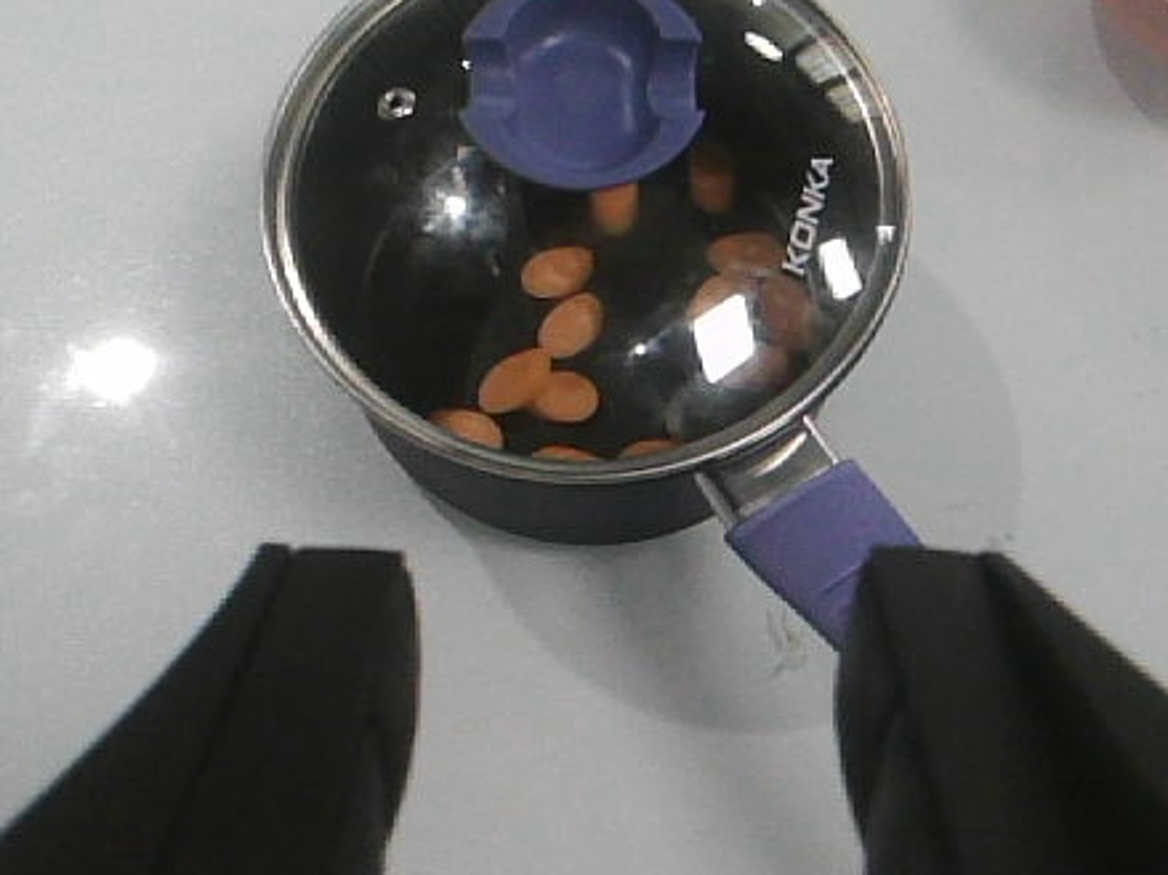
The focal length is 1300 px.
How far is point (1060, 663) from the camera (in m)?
0.094
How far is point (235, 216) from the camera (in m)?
0.446
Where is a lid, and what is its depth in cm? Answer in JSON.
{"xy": [591, 176], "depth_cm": 29.4}
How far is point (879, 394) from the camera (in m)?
0.423
